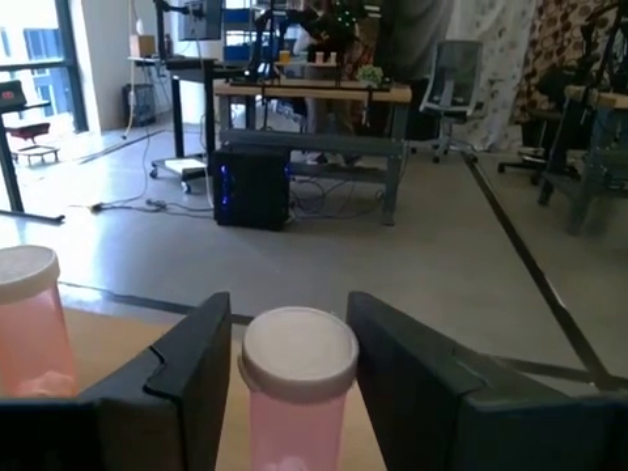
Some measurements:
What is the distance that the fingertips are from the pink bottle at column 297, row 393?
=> 0.026 meters
